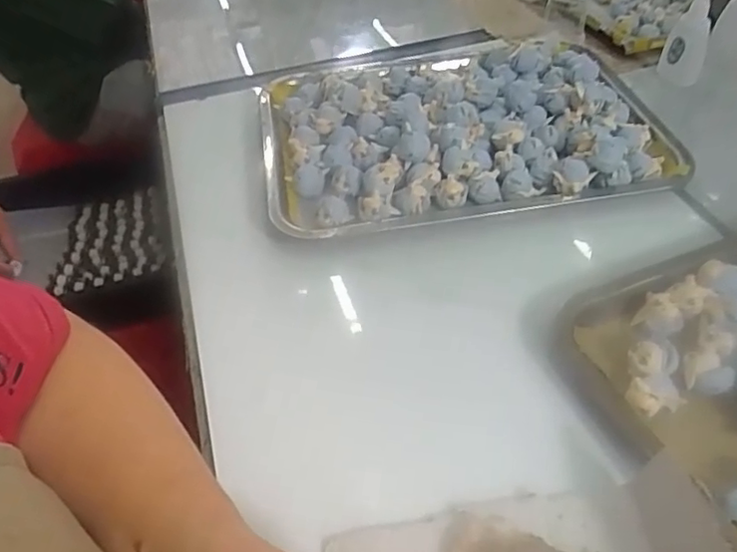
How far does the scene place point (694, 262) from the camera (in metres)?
0.416

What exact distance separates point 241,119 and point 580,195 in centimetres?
33.0

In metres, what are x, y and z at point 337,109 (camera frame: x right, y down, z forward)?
(-0.030, -0.161, 0.576)

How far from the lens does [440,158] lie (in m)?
0.499

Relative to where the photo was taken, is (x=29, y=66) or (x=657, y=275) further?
(x=29, y=66)

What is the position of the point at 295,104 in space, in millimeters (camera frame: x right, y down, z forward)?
(-74, -175, 606)

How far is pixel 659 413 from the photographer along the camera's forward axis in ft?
1.120

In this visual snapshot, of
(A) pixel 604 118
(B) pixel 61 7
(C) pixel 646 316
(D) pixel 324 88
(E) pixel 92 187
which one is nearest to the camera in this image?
(C) pixel 646 316

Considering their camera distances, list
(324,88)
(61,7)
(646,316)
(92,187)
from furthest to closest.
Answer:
(92,187), (61,7), (324,88), (646,316)

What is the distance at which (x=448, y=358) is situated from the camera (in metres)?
0.426

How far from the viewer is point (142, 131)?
44.16 inches

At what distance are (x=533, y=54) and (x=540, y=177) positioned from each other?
0.607 feet

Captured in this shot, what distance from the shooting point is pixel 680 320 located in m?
0.386

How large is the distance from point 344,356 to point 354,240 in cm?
9.0

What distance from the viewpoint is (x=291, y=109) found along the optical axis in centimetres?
60.0

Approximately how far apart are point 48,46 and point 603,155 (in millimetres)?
1007

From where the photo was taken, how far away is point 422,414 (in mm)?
426

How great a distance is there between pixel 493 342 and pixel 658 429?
114 mm

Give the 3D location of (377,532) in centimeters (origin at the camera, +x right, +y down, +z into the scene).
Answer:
(0.5, 13.5, 31.5)

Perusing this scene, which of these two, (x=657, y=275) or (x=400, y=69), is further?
(x=400, y=69)

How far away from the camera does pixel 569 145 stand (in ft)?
1.637

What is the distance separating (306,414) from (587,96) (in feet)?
1.190
